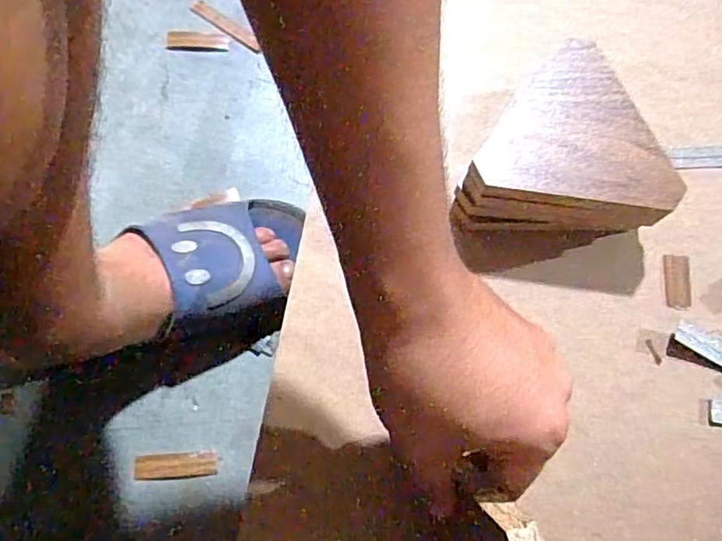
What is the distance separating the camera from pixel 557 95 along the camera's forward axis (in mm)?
423

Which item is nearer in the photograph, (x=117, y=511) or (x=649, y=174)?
(x=649, y=174)

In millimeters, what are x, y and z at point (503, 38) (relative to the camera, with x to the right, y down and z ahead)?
(123, -200, 512)

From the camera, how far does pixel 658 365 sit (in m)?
0.429

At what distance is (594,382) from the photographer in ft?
1.387

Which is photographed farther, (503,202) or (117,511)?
(117,511)

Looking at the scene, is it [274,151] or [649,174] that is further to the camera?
[274,151]

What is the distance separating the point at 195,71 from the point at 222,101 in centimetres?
4.4

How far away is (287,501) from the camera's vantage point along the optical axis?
0.389 meters

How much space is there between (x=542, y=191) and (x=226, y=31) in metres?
0.409

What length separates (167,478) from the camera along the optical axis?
0.493 meters

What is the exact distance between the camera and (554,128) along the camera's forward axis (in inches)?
16.28

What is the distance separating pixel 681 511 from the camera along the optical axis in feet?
1.327

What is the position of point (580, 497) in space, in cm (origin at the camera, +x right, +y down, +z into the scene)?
(14.8, 15.3, 40.0)

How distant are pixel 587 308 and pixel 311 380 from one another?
0.210m

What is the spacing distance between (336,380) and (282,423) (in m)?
0.047

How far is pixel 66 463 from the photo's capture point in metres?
0.483

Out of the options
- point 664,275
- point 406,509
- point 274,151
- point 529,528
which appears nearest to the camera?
point 529,528

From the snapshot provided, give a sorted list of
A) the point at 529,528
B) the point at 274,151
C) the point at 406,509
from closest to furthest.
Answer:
1. the point at 529,528
2. the point at 406,509
3. the point at 274,151

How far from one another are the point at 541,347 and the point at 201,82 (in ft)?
1.534

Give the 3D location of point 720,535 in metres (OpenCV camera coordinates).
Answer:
(0.242, 0.179, 0.401)

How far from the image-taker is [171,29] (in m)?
0.632

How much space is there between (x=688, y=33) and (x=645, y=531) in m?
0.413
